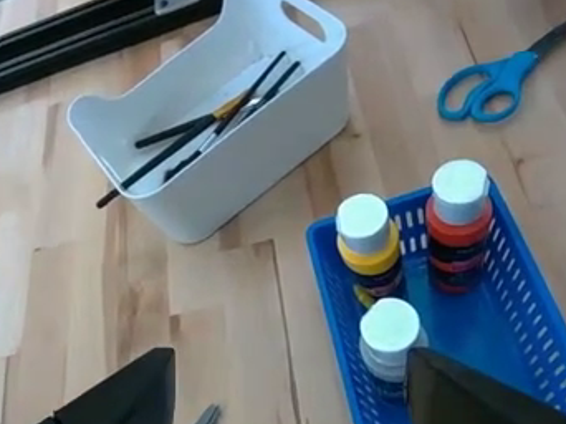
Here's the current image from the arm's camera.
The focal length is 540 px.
**Would someone who claims the blue basket at pixel column 495, row 327 lies left of the image centre be mistaken?**
yes

**If this photo were mirrored side-to-side, on which side of centre would the blue basket at pixel column 495, row 327 be: right or left?**
left

